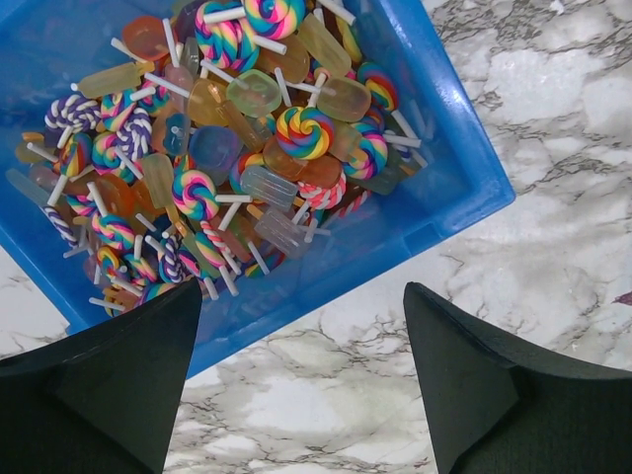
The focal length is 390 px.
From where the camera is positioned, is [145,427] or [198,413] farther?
[198,413]

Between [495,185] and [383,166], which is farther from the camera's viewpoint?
[383,166]

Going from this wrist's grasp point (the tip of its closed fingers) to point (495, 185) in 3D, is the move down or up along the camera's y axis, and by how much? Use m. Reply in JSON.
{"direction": "up", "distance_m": 0.039}

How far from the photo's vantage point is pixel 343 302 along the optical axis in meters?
0.275

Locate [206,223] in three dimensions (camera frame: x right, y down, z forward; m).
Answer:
(-0.057, -0.009, 0.195)

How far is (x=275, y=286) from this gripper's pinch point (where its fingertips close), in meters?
0.025

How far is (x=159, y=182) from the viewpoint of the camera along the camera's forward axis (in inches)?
7.76

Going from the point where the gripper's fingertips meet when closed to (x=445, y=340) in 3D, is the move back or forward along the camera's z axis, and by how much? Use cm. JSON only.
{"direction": "back", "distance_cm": 4.8}

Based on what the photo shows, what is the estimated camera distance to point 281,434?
1.027 feet

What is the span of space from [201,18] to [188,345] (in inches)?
5.35

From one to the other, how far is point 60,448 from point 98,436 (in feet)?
0.035

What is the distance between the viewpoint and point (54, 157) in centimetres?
20.1

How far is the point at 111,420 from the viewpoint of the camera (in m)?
0.086

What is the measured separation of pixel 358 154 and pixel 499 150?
116mm

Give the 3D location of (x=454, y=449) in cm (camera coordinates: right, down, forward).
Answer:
(3.4, 5.2, 9.6)

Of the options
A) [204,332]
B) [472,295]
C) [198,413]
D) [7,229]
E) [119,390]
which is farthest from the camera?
[198,413]

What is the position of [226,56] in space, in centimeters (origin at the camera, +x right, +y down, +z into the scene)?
(-4.0, -8.0, 16.6)

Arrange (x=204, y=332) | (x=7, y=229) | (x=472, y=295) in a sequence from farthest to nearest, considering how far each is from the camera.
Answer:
(x=472, y=295), (x=7, y=229), (x=204, y=332)

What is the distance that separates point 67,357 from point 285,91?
0.135 meters

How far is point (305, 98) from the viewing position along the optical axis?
0.584 ft

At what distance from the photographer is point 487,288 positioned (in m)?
0.268

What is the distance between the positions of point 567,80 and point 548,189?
6.5cm

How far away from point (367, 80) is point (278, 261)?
94 millimetres

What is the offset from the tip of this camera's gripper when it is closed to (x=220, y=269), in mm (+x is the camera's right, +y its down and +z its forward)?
(-43, -5, 45)

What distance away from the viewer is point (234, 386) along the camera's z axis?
0.300 metres

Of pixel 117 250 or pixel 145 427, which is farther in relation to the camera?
pixel 117 250

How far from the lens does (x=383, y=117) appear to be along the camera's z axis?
177 mm
